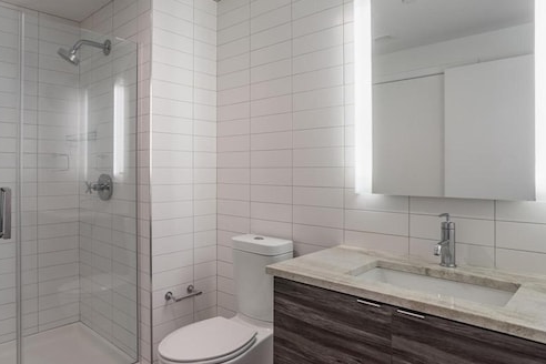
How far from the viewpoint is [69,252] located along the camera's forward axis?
218cm

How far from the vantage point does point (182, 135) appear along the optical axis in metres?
2.35

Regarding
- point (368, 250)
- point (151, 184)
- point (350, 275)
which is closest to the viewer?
point (350, 275)

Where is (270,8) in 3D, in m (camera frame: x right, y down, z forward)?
(-0.02, -1.06, 2.25)

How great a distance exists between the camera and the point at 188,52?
2.39 meters

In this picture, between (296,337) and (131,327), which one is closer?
(296,337)

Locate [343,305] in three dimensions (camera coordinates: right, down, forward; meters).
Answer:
(0.25, 0.44, 1.32)

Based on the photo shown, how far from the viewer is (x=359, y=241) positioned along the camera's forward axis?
1873 millimetres

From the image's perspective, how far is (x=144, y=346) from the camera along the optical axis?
2204mm

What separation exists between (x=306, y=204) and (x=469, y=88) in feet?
3.14

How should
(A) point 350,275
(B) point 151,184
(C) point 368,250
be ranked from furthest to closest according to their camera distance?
(B) point 151,184
(C) point 368,250
(A) point 350,275

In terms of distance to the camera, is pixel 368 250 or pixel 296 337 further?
pixel 368 250

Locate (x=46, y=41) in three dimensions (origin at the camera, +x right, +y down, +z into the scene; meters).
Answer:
(-1.29, -0.80, 2.01)

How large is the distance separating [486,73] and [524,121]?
236mm

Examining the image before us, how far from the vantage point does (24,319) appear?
192 centimetres

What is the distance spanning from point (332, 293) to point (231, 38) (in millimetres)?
1851

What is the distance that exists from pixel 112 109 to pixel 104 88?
5.3 inches

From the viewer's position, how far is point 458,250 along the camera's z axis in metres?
1.59

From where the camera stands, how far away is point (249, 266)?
2034 mm

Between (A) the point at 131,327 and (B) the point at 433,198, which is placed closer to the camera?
(B) the point at 433,198

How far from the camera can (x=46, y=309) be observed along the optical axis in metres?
2.04

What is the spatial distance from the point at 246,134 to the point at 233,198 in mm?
434

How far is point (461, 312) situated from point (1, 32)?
2.70 m
